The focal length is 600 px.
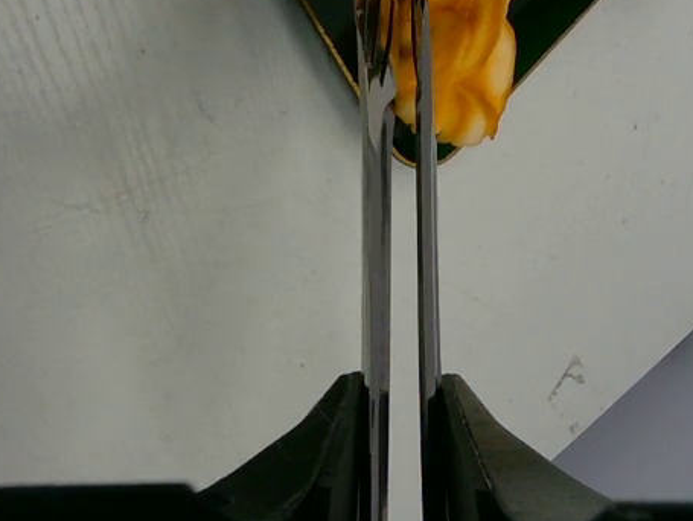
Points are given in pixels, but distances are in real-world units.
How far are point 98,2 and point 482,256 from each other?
0.242 metres

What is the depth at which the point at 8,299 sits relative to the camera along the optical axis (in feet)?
0.716

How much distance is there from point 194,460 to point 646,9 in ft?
1.240

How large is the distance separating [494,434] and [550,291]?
1.143 feet

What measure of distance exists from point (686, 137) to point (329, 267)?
0.342 m

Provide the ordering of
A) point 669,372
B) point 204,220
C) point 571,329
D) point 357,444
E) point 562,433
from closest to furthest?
1. point 357,444
2. point 204,220
3. point 571,329
4. point 562,433
5. point 669,372

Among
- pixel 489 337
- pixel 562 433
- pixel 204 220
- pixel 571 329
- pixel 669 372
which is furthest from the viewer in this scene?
pixel 669 372

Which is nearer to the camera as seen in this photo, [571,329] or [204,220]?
[204,220]

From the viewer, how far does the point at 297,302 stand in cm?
29.2

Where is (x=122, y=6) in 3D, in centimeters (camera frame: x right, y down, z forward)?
(-7.3, -8.4, 20.7)

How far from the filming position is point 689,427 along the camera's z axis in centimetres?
57.8

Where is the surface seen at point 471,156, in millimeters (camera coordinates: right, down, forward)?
(69, -57, 326)

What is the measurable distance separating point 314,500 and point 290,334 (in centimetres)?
22.8

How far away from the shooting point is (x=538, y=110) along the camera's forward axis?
0.344 metres

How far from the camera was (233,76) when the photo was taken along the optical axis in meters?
0.236

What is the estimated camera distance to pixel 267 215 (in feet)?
0.872

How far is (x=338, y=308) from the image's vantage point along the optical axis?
310 millimetres

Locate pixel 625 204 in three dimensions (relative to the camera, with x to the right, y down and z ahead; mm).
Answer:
(213, -43, 441)

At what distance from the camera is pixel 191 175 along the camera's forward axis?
241 millimetres

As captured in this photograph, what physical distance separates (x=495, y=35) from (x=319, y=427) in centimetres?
21.2

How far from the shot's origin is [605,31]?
1.163 feet

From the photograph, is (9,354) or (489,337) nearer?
(9,354)

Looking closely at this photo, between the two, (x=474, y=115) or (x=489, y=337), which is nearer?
(x=474, y=115)
